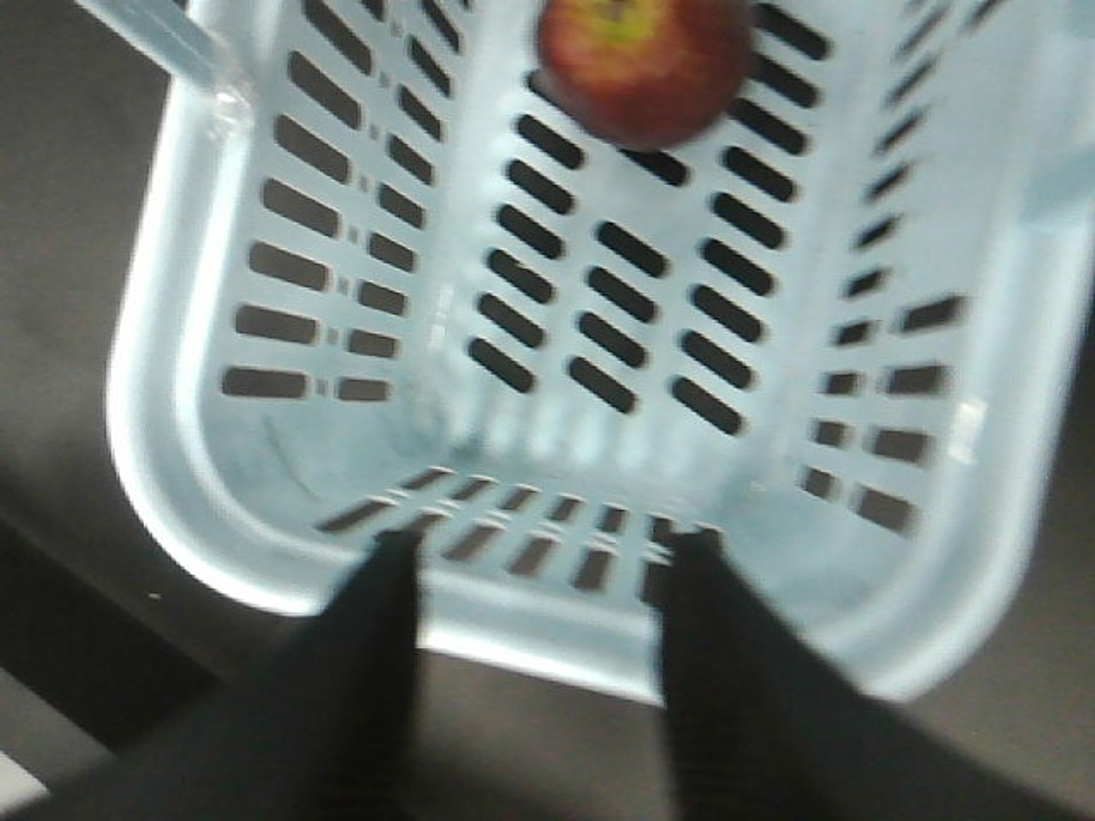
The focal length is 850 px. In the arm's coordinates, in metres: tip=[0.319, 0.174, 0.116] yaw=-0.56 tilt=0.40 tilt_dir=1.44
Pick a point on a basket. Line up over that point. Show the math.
Basket: pixel (473, 325)
Spot straight below the gripper: (624, 462)
Error right in the image ≈ -0.059 m
Error up in the image ≈ 0.050 m
Image right, in the arm's axes = (cos(yaw), sin(yaw)) = (cos(-0.56), sin(-0.56)) = (0.847, -0.531)
Image up, in the arm's axes = (-sin(yaw), cos(yaw)) = (0.531, 0.847)
Move = error right × image right + error up × image up = -0.059 × (0.847, -0.531) + 0.050 × (0.531, 0.847) = (-0.023, 0.074) m
New position = tip + move = (0.319, 0.174) + (-0.023, 0.074) = (0.296, 0.248) m
Distance to move = √((-0.023)² + 0.074²) = 0.077 m
Lined up already (within 0.02 m)? 0.077 ≥ 0.02, so no
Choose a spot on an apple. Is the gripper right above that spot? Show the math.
Apple: pixel (644, 72)
Spot straight below the gripper: (624, 462)
Error right in the image ≈ 0.006 m
Error up in the image ≈ 0.126 m
Image right, in the arm's axes = (cos(yaw), sin(yaw)) = (cos(-0.56), sin(-0.56)) = (0.847, -0.531)
Image up, in the arm's axes = (-sin(yaw), cos(yaw)) = (0.531, 0.847)
Move = error right × image right + error up × image up = 0.006 × (0.847, -0.531) + 0.126 × (0.531, 0.847) = (0.072, 0.104) m
New position = tip + move = (0.319, 0.174) + (0.072, 0.104) = (0.391, 0.278) m
Distance to move = √(0.072² + 0.104²) = 0.126 m
Lined up (within 0.02 m)? 0.126 ≥ 0.02, so no
